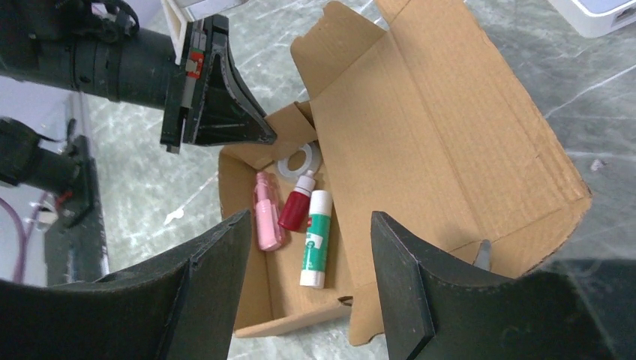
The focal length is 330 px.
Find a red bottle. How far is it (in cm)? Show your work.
Position in the image: (297, 205)
Edges: (286, 228), (313, 175)
Size in pixels = √((313 − 286)² + (228 − 175)²) = 59 px
Real size ≈ 5.6 cm
Distance = focal length × real size / size in pixels = 330 × 5.6 / 59 = 31.3 cm
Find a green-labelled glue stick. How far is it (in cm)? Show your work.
Position in the image: (316, 241)
Edges: (311, 286), (323, 190)
Size in pixels = √((323 − 311)² + (286 − 190)²) = 97 px
Real size ≈ 8.1 cm
Distance = focal length × real size / size in pixels = 330 × 8.1 / 97 = 27.6 cm
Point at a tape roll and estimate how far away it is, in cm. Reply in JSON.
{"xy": [312, 163], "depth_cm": 32.3}
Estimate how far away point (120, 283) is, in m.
0.067
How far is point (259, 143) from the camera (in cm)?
31.9
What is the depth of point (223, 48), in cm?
22.4
